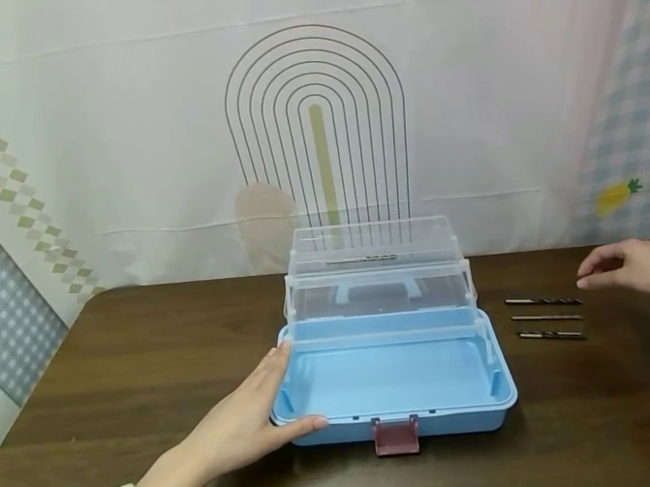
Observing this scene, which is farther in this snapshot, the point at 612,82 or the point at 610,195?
the point at 610,195

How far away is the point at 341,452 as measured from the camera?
0.542 meters

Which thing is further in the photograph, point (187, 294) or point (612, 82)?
point (187, 294)

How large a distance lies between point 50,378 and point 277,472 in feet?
1.226

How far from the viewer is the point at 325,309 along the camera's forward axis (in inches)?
28.33

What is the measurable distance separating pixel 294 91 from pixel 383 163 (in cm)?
17.1

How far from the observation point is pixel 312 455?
21.36 inches

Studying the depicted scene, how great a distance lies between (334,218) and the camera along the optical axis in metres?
0.735

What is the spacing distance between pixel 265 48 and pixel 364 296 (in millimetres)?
420

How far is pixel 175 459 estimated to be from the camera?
0.447 metres

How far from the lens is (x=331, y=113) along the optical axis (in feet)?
2.059

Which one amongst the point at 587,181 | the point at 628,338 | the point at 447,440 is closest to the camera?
the point at 447,440

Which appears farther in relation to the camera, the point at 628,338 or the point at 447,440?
the point at 628,338

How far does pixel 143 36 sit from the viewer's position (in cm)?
55.2

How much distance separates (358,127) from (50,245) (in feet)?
1.674

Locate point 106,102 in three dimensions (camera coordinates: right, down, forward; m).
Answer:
(-0.282, -0.204, 0.609)

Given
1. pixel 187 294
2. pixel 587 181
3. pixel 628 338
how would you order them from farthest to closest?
1. pixel 187 294
2. pixel 587 181
3. pixel 628 338

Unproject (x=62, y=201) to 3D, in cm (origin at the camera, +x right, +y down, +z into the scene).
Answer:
(-38.4, -6.9, 69.8)

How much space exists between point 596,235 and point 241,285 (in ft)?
1.983

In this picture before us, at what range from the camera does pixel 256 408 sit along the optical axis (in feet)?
1.634

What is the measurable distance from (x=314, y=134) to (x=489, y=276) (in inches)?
15.05

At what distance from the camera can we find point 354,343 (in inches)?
24.92

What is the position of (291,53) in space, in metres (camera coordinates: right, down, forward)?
(-0.043, -0.266, 0.576)
